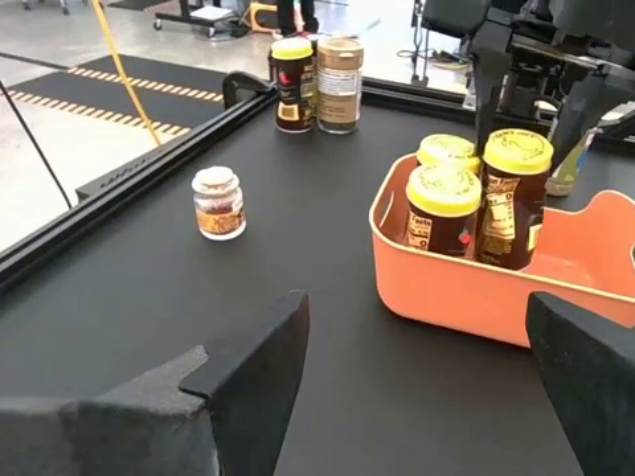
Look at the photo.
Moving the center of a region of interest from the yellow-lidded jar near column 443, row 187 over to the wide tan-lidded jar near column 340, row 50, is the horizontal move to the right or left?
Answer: left
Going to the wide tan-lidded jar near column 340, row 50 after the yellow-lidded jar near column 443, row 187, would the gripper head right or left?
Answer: left
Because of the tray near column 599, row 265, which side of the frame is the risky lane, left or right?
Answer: right
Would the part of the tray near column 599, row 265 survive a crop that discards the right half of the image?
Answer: no
